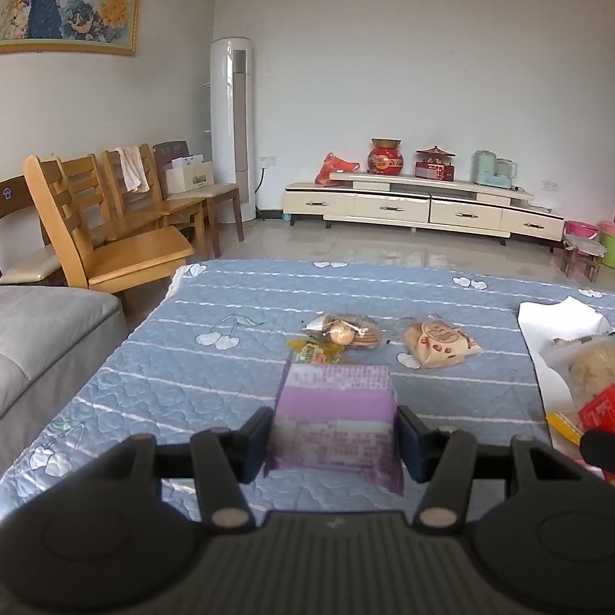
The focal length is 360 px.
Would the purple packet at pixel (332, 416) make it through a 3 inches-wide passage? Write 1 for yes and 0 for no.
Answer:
1
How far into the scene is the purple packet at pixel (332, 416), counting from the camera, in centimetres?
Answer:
12.8 centimetres.
